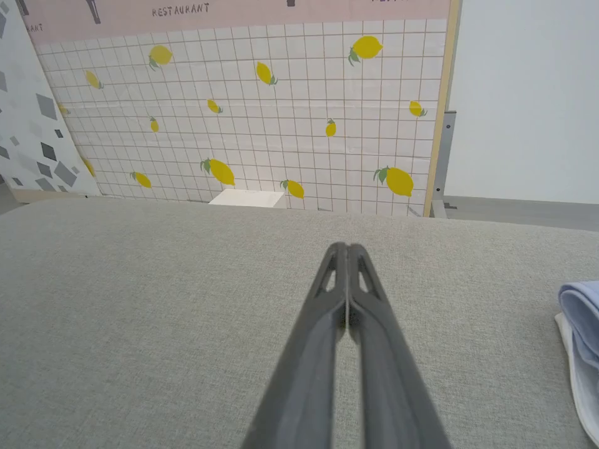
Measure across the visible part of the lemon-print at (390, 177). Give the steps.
True span ≈ 12.3 cm
Edges: (375, 170), (411, 188)
Span in the image = √((411 - 375)² + (188 - 170)²) = 40 px
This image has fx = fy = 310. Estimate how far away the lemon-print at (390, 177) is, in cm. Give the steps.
Depth = focal length · true span / span in the image = 310 · 12.3 / 40 = 95.3 cm
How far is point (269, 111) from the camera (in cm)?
90.6
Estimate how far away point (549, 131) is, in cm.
92.1
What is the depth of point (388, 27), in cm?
73.8
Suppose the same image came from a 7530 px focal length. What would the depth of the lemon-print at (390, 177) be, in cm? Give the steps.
Depth = focal length · true span / span in the image = 7530 · 12.3 / 40 = 2315.5 cm
